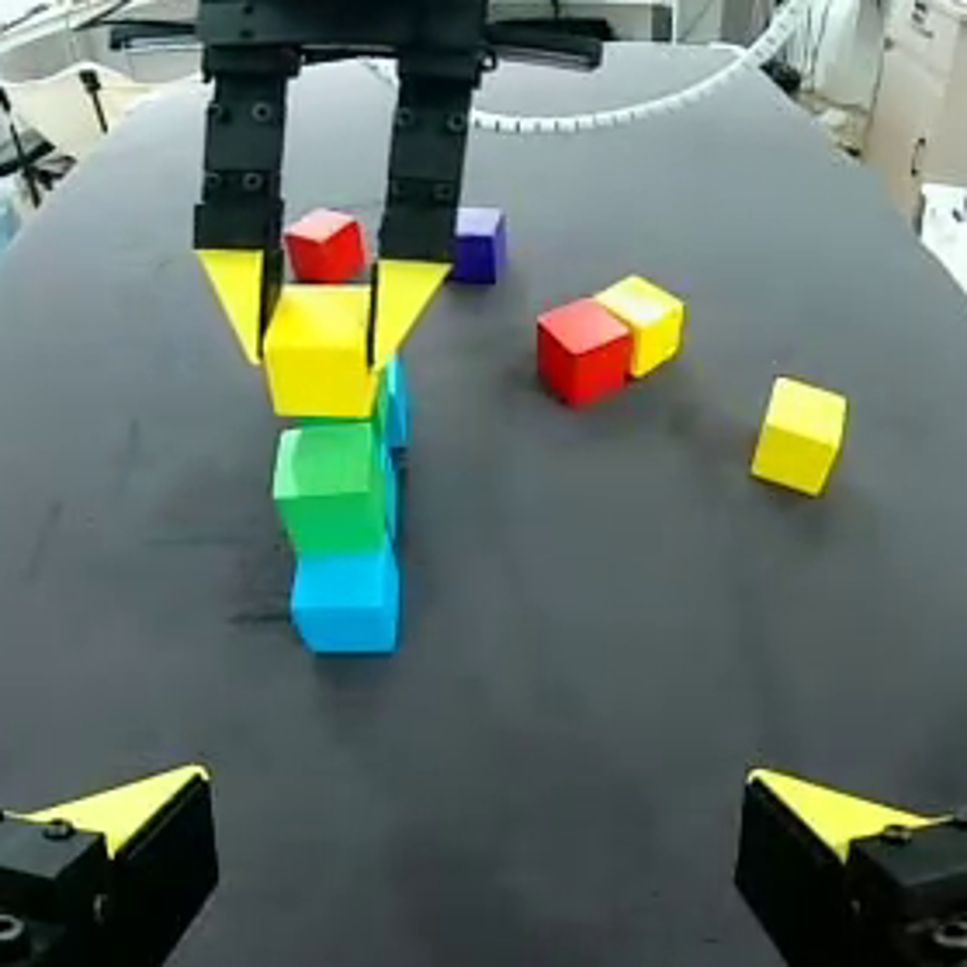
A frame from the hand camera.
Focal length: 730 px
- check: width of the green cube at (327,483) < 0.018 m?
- no
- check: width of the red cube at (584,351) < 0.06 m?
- yes
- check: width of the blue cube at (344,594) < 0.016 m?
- no
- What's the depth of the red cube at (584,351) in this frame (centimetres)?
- 29.6 cm
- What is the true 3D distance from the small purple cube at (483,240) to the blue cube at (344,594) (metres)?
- 0.214 m
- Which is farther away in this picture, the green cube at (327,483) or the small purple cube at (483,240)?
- the small purple cube
